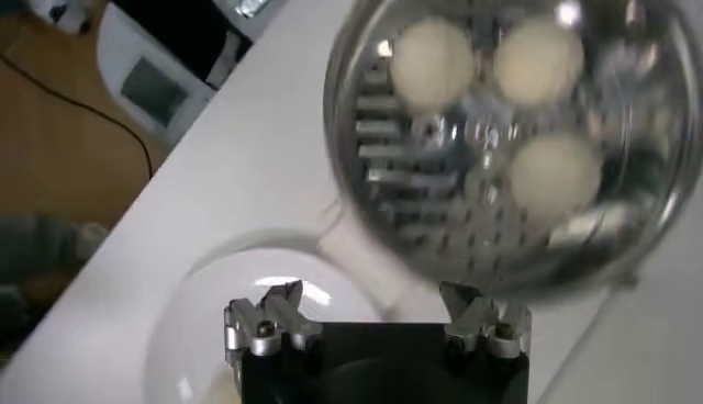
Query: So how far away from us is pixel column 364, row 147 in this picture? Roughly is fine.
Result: 340 millimetres
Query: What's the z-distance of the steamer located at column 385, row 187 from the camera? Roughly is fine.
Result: 342 millimetres
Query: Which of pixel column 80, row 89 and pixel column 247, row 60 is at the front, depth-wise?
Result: Pixel column 247, row 60
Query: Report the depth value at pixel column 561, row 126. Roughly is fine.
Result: 345 millimetres
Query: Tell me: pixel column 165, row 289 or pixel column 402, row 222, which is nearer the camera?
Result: Pixel column 402, row 222
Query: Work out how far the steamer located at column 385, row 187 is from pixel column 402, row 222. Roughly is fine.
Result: 37 millimetres
